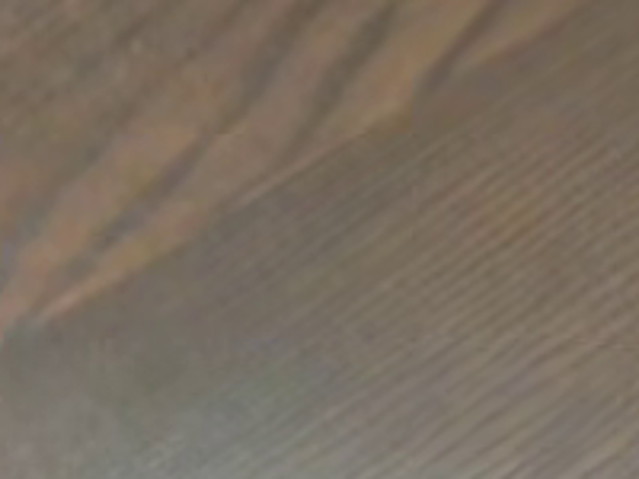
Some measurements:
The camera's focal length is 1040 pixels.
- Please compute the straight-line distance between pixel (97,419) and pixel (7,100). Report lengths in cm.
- ~10.7 centimeters
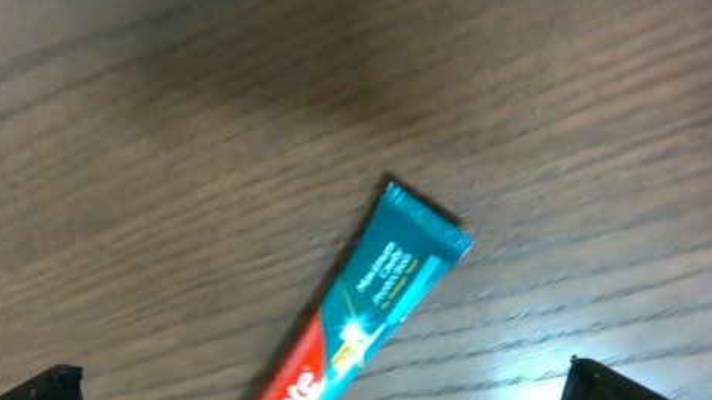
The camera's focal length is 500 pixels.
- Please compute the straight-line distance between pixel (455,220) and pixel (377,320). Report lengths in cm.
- ~4.5 centimeters
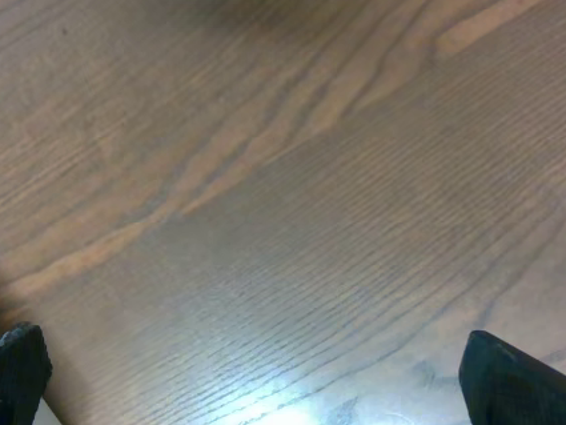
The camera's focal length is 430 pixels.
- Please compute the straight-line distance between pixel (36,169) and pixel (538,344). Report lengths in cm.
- ~40.0 centimeters
